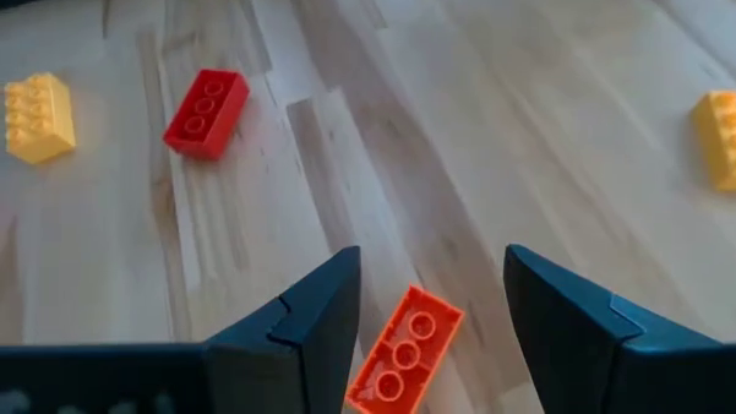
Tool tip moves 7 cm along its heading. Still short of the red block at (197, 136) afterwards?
Yes.
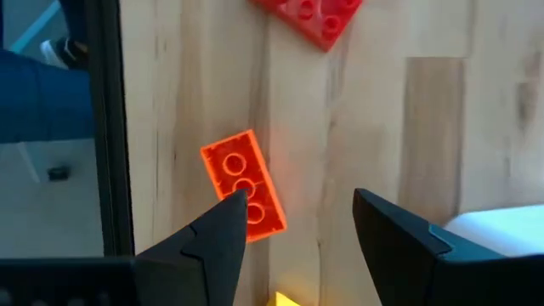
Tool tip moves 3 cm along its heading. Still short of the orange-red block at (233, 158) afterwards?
Yes.
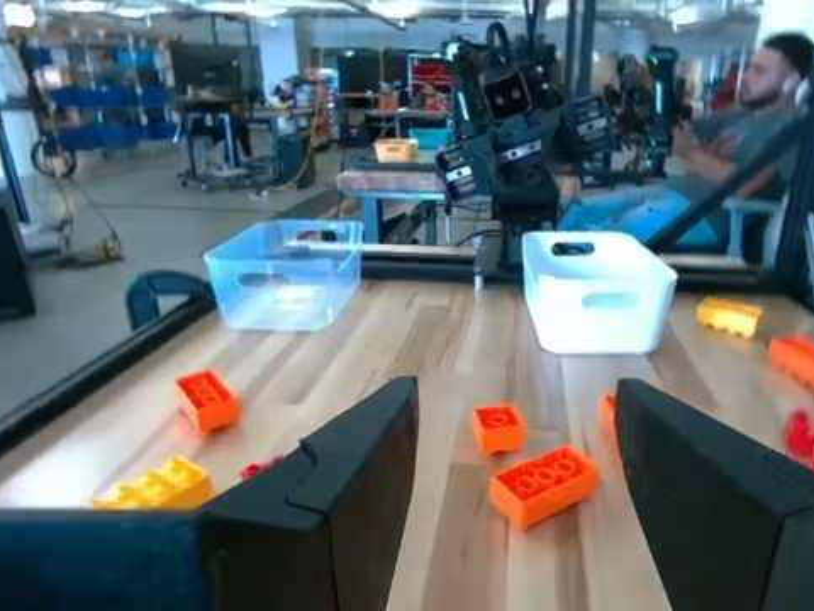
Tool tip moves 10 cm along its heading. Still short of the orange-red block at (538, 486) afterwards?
Yes.
